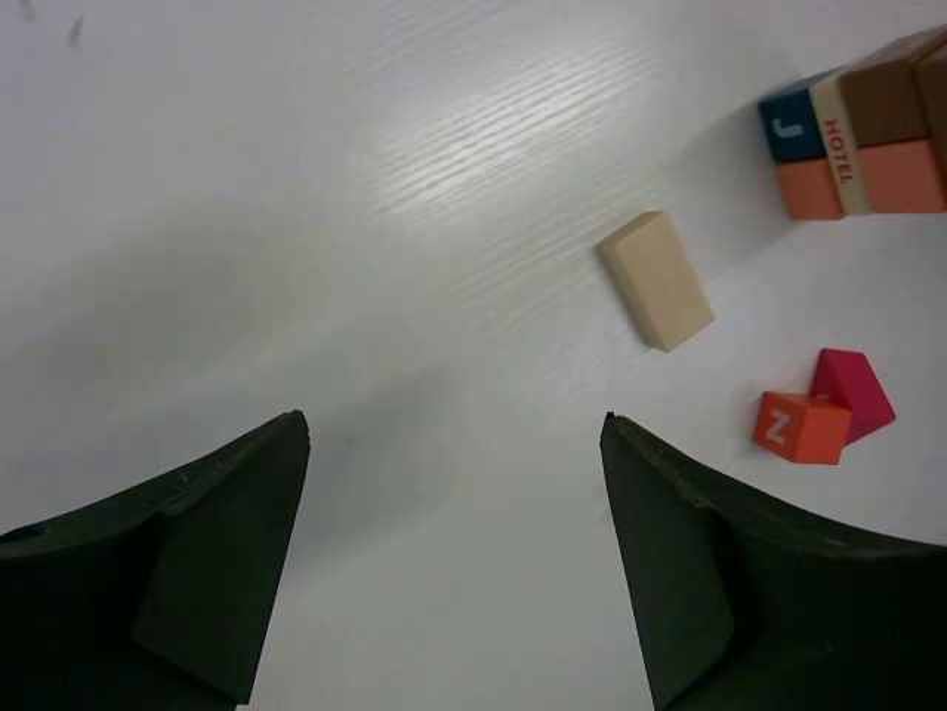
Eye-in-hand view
Which of the two gets the smaller horizontal pixel coordinate, the red-orange cube located at column 801, row 428 or the brown block located at column 645, row 259? Answer in JSON.
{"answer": "the brown block"}

If this photo were turned upside down, which would then appear lower in it: the red-orange cube located at column 801, row 428 or the brown block located at column 645, row 259? Answer in JSON.
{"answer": "the brown block"}

Which direction, left or right from the camera's perspective, does the red-orange cube located at column 801, row 428 travel if someone pushes it directly away from the brown block located at column 645, row 259? Answer in JSON.
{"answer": "right"}

